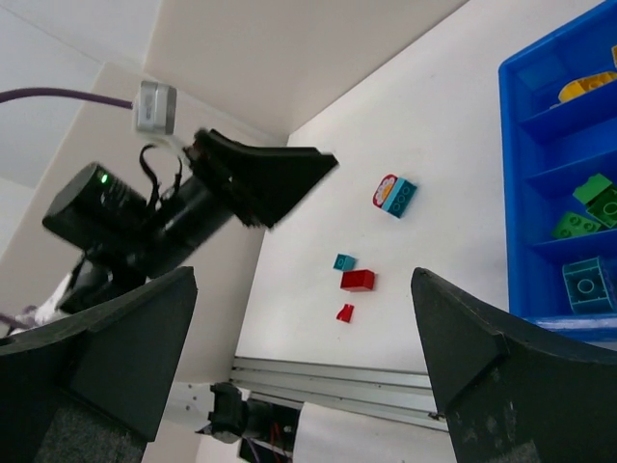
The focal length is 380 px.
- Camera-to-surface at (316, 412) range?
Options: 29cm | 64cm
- 64cm
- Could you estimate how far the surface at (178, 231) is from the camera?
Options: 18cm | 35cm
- 35cm
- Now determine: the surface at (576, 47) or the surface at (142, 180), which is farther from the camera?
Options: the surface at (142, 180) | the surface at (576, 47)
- the surface at (142, 180)
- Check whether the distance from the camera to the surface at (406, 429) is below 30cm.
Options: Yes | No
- No
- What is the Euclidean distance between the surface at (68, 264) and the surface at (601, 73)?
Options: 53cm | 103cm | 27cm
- 103cm
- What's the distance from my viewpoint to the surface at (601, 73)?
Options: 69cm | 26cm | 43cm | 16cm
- 43cm
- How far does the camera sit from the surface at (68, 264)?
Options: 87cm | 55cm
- 87cm
